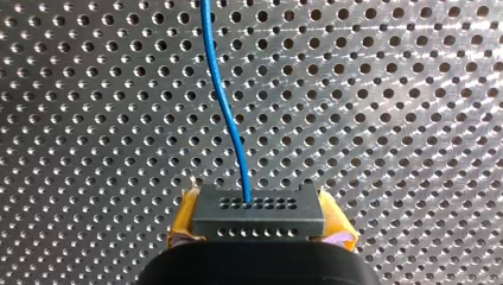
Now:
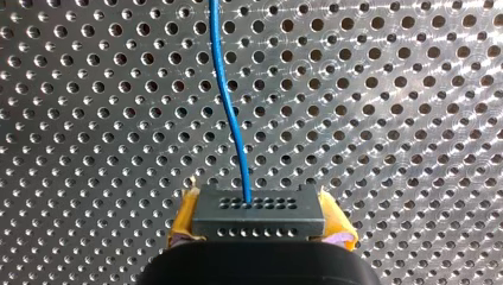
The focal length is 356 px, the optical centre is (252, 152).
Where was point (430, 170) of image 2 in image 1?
[416, 172]
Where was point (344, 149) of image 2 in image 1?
[338, 152]
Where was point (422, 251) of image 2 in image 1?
[411, 247]
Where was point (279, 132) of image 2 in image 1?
[280, 137]
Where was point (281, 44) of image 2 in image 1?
[282, 59]
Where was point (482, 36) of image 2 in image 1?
[460, 53]
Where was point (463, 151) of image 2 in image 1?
[446, 156]
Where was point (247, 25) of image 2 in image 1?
[252, 43]
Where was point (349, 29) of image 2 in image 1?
[342, 46]
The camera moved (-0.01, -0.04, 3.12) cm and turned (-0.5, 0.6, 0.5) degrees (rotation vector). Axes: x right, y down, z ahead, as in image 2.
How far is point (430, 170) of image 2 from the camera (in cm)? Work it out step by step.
In image 1: (416, 172)
Lens distortion: small
With the camera's turn undone = (416, 172) rotated by (0.5, -0.6, -0.5) degrees = (412, 167)
Shift in x = 412 − 430 = -18 px
Pixels from centre = 412 − 252 = 160 px
Depth = (focal length × move right − pixels from centre × move ahead) / shift = (356 × (-0.01) − 160 × 3.12) / (-18) = (-3.56 − 499.2) / (-18) = -502.76 / (-18) = 27.9 cm
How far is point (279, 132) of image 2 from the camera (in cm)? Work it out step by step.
In image 1: (280, 137)
Lens distortion: small
With the camera's turn undone = (280, 137) rotated by (0.5, -0.6, -0.5) degrees = (276, 134)
Shift in x = 276 − 279 = -3 px, too small to triangulate
Depth ≈ 27.4 cm
